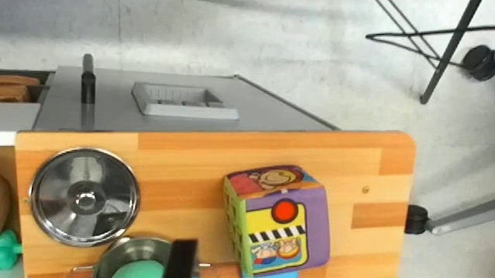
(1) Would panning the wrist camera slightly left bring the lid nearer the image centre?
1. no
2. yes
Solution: 2
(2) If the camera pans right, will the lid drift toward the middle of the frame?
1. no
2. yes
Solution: 1
